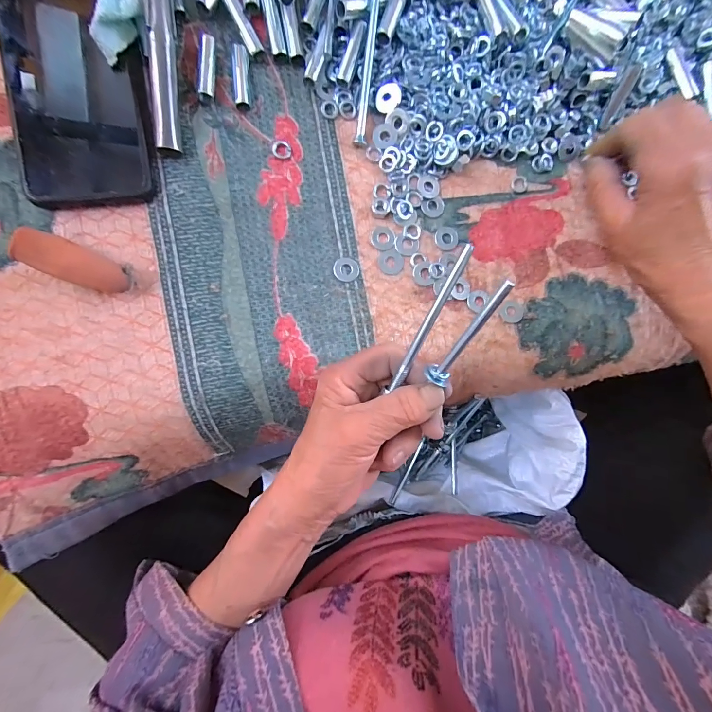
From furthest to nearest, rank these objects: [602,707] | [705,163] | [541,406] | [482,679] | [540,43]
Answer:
[541,406] → [540,43] → [705,163] → [482,679] → [602,707]

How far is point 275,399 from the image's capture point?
0.260 metres

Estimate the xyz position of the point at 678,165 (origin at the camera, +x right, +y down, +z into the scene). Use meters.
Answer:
(0.193, -0.114, 0.212)

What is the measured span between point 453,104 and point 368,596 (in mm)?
360

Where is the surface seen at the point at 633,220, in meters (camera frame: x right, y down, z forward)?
(0.187, -0.091, 0.239)

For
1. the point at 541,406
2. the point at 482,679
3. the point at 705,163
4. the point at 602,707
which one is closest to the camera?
the point at 602,707

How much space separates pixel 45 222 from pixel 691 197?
409 millimetres

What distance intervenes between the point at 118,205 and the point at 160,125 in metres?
0.061

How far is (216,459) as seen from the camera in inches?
11.62

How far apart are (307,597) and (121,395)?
189 millimetres

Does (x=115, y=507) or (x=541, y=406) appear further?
(x=541, y=406)

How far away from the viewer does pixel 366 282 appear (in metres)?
0.268

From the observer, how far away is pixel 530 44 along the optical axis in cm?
25.9

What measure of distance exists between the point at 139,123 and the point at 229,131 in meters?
0.057

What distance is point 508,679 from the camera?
6.85 inches

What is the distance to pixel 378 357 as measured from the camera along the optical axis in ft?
0.726

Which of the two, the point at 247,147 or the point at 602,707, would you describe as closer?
the point at 602,707

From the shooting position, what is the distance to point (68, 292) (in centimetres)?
23.4

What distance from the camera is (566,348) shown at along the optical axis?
281 millimetres

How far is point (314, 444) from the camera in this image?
0.692ft

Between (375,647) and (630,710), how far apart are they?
11.8 centimetres

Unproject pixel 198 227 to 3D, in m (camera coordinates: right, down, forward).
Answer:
(-0.111, -0.091, 0.250)

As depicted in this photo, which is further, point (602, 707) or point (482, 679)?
point (482, 679)
